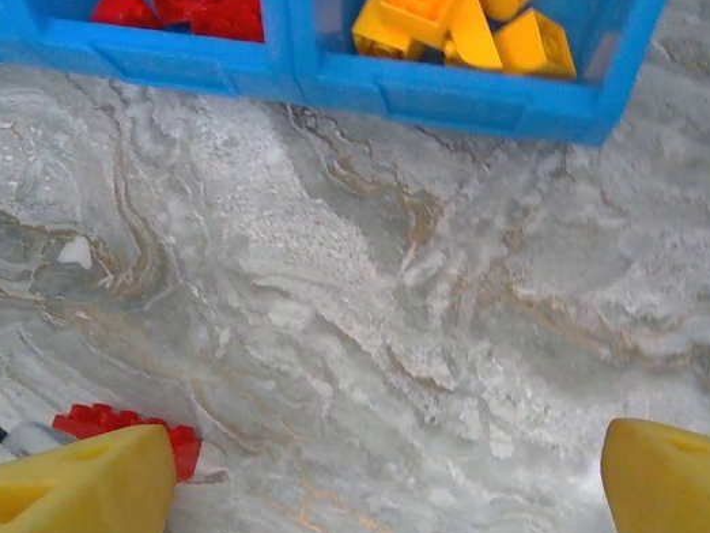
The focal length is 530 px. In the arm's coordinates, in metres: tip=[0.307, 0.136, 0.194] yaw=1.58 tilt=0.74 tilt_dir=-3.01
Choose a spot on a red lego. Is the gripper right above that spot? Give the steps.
Red lego: at (83, 423)
Where the gripper would land: (429, 421)
Gap right in the picture ≈ -0.162 m
Gap up in the picture ≈ 0.002 m
Picture right, in the arm's axes = (cos(yaw), sin(yaw)) = (cos(1.58), sin(1.58)) = (-0.009, 1.000)
Picture up, in the arm's axes = (-sin(yaw), cos(yaw)) = (-1.000, -0.009)
Move = gap right * picture right + gap up * picture up = -0.162 * (-0.009, 1.000) + 0.002 * (-1.000, -0.009) = (-0.001, -0.162) m
Target = tip + move = (0.307, 0.136) + (-0.001, -0.162) = (0.306, -0.026) m
Length of the move = sqrt((-0.001)^2 + (-0.162)^2) = 0.162 m
Lined up (within 0.02 m)? 0.162 >= 0.02, so no
